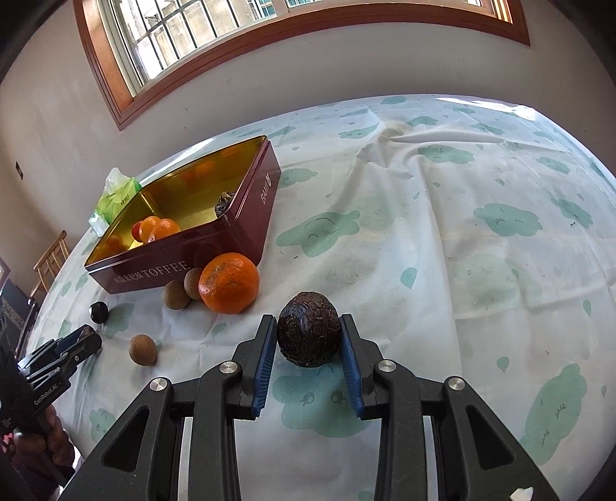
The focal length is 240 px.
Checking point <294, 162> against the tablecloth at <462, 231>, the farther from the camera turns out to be point <294, 162>.
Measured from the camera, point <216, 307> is 142 millimetres away.
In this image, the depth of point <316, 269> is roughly 159 millimetres.
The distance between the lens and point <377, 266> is 146 millimetres.
